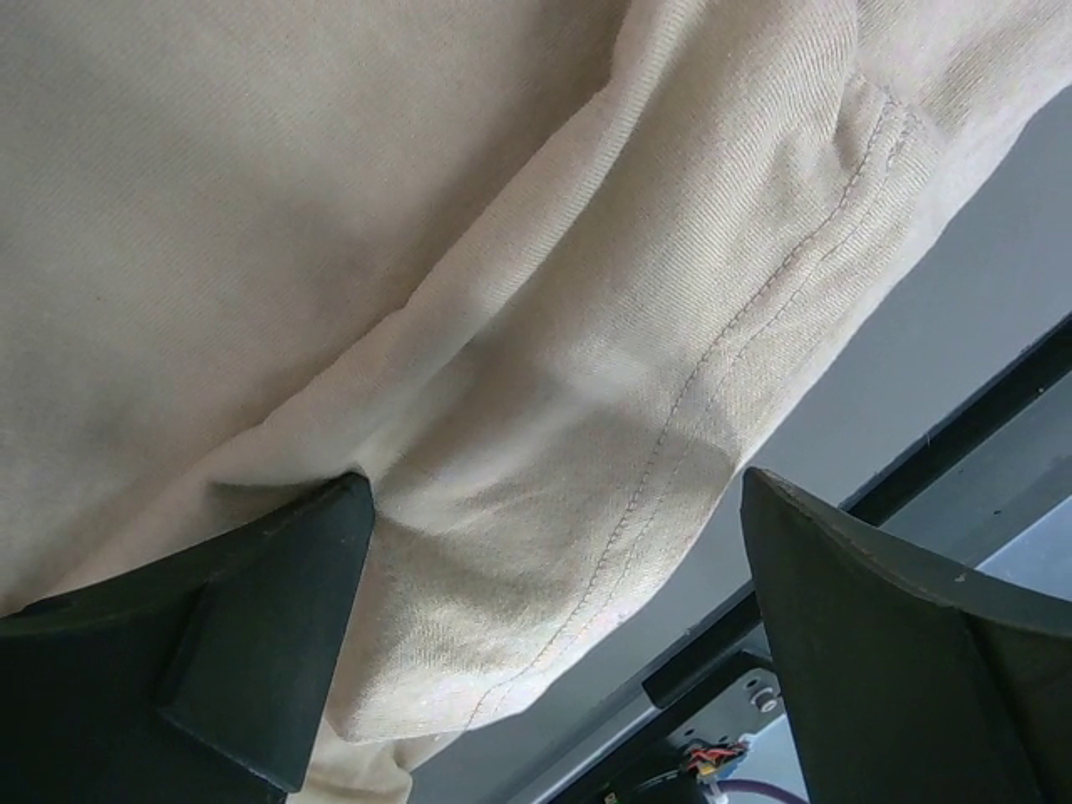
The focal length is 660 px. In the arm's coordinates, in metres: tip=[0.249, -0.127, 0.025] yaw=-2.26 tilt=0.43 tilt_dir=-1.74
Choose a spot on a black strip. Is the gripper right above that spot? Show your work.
Black strip: pixel (938, 444)
Where the gripper would land: (548, 487)
Error right in the image ≈ 0.193 m
Error up in the image ≈ -0.083 m, ignoring height (the point only appears above the landing spot because of the viewpoint)
Image right, in the arm's axes = (cos(yaw), sin(yaw)) = (cos(-2.26), sin(-2.26)) = (-0.636, -0.772)
Image up, in the arm's axes = (-sin(yaw), cos(yaw)) = (0.772, -0.636)
Move = error right × image right + error up × image up = 0.193 × (-0.636, -0.772) + (-0.083) × (0.772, -0.636) = (-0.187, -0.096) m
Goal = tip + move = (0.249, -0.127) + (-0.187, -0.096) = (0.062, -0.223) m
Length of the move = √((-0.187)² + (-0.096)²) = 0.210 m
Lined up (within 0.02 m)? 0.210 ≥ 0.02, so no
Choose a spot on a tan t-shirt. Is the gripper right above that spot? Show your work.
Tan t-shirt: pixel (419, 252)
Where the gripper would land: (548, 487)
Error right in the image ≈ -0.019 m
Error up in the image ≈ 0.054 m
Image right, in the arm's axes = (cos(yaw), sin(yaw)) = (cos(-2.26), sin(-2.26)) = (-0.636, -0.772)
Image up, in the arm's axes = (-sin(yaw), cos(yaw)) = (0.772, -0.636)
Move = error right × image right + error up × image up = -0.019 × (-0.636, -0.772) + 0.054 × (0.772, -0.636) = (0.054, -0.020) m
Goal = tip + move = (0.249, -0.127) + (0.054, -0.020) = (0.303, -0.147) m
Length of the move = √(0.054² + (-0.020)²) = 0.058 m
Lined up (within 0.02 m)? 0.058 ≥ 0.02, so no
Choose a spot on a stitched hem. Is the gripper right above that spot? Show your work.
Stitched hem: pixel (737, 319)
Where the gripper would land: (548, 487)
Error right in the image ≈ 0.042 m
Error up in the image ≈ 0.035 m
Image right, in the arm's axes = (cos(yaw), sin(yaw)) = (cos(-2.26), sin(-2.26)) = (-0.636, -0.772)
Image up, in the arm's axes = (-sin(yaw), cos(yaw)) = (0.772, -0.636)
Move = error right × image right + error up × image up = 0.042 × (-0.636, -0.772) + 0.035 × (0.772, -0.636) = (0.000, -0.055) m
Goal = tip + move = (0.249, -0.127) + (0.000, -0.055) = (0.249, -0.182) m
Length of the move = √(0.000² + (-0.055)²) = 0.055 m
Lined up (within 0.02 m)? 0.055 ≥ 0.02, so no
